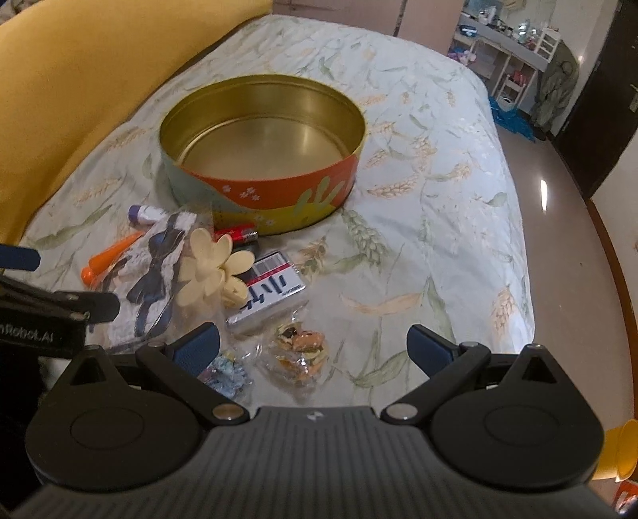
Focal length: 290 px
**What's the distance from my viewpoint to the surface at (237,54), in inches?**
About 24.2 in.

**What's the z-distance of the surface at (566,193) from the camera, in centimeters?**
159.0 cm, roughly.

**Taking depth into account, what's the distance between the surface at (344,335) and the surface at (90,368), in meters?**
0.232 m

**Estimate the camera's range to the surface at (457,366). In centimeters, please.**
Close to 7.3 cm.

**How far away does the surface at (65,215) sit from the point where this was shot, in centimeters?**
The camera is 30.9 cm from the surface at (65,215).

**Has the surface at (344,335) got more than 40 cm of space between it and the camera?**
no

